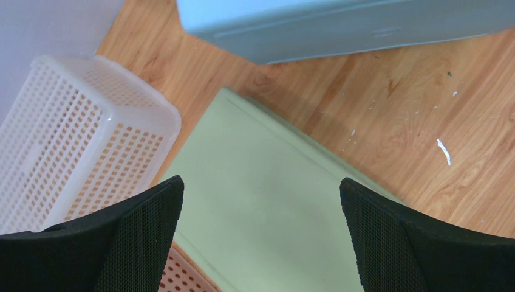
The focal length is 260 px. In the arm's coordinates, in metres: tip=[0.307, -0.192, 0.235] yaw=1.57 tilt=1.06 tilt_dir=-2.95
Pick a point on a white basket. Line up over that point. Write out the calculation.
White basket: pixel (90, 129)
Spot straight below the gripper: (305, 186)
Gap right in the picture ~ -0.288 m
Gap up in the picture ~ 0.072 m
Picture right, in the arm's axes = (cos(yaw), sin(yaw)) = (cos(1.57), sin(1.57)) = (0.001, 1.000)
Picture up, in the arm's axes = (-sin(yaw), cos(yaw)) = (-1.000, 0.001)
Move = gap right * picture right + gap up * picture up = -0.288 * (0.001, 1.000) + 0.072 * (-1.000, 0.001) = (-0.072, -0.288) m
Goal = tip + move = (0.307, -0.192) + (-0.072, -0.288) = (0.235, -0.480) m
Distance to move = sqrt((-0.072)**2 + (-0.288)**2) = 0.297 m
Lined up before the move (within 0.02 m)? 0.297 >= 0.02, so no
